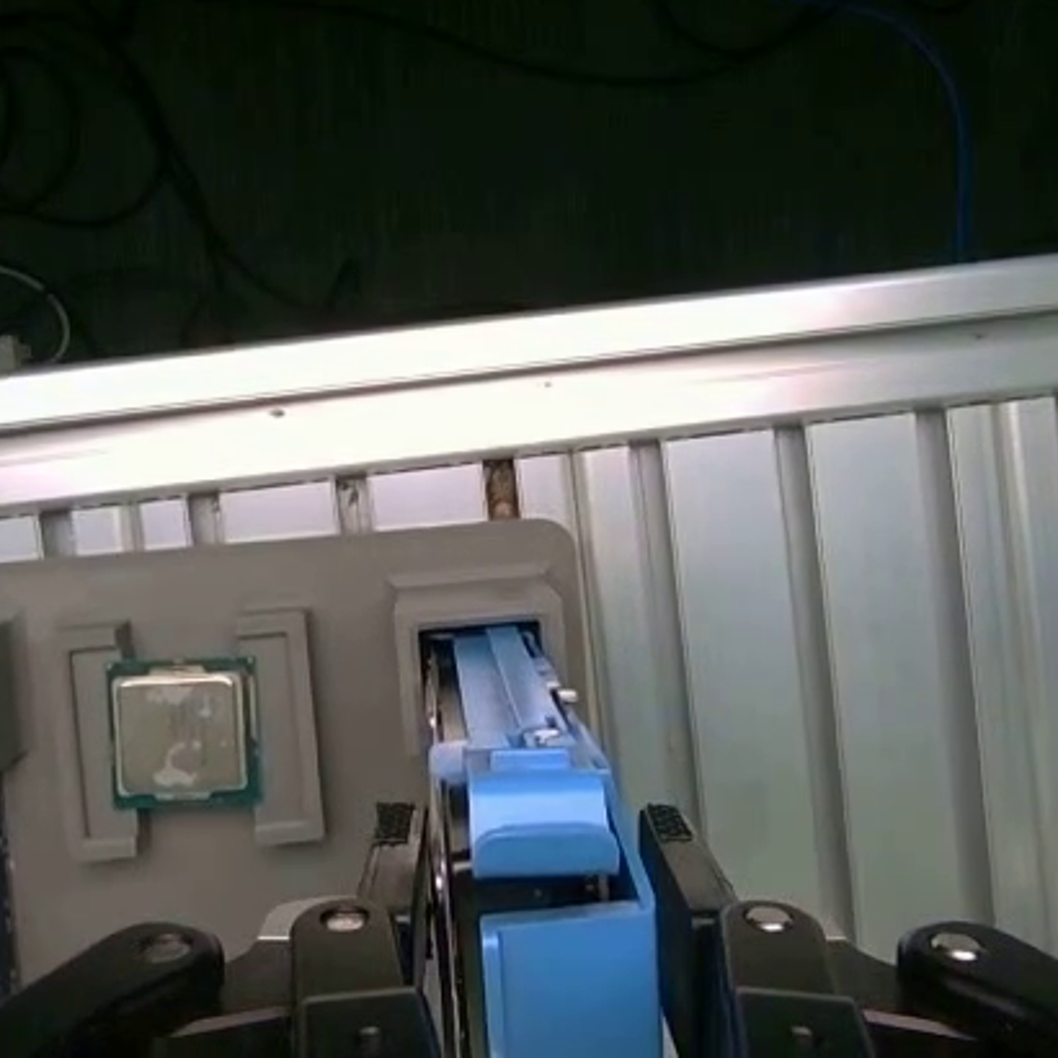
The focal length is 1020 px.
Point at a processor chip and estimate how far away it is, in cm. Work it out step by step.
Location: (181, 716)
Edges: (181, 662), (185, 804)
Size in the image = sqrt((185 - 181)^2 + (804 - 662)^2) = 142 px
Physical size ≈ 3.6 cm
Distance = focal length * physical size / size in the image = 1020 * 3.6 / 142 = 25.9 cm
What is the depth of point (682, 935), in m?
0.115
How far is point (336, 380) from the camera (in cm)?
27.5
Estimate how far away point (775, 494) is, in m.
0.279
